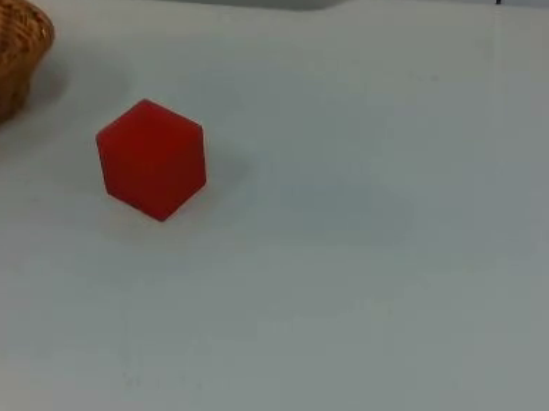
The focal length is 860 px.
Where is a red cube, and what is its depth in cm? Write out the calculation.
Position in the image: (152, 148)
Edges: (99, 132), (203, 184)
Apparent size = sqrt((203 - 99)^2 + (184 - 132)^2) = 116 px
Actual size: about 7.6 cm
Depth = focal length * actual size / apparent size = 860 * 7.6 / 116 = 56.3 cm
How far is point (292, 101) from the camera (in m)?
0.648
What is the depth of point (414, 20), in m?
0.721
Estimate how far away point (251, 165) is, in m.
0.600
